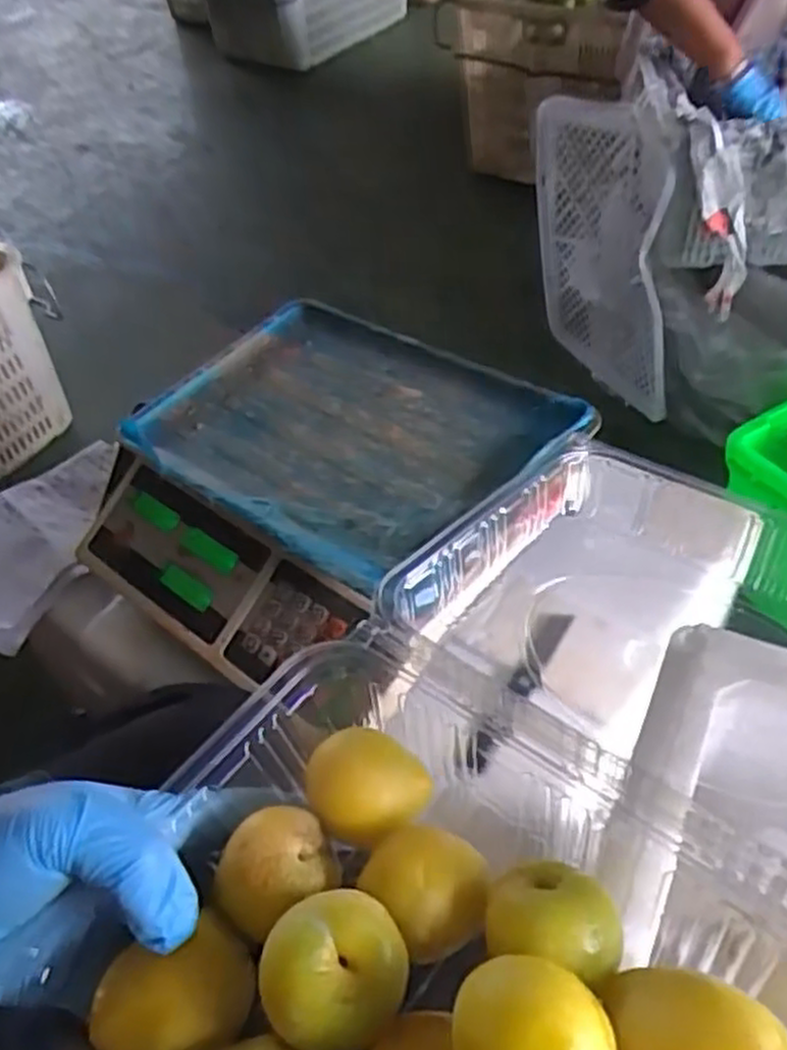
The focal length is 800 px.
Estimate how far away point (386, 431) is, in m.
0.654
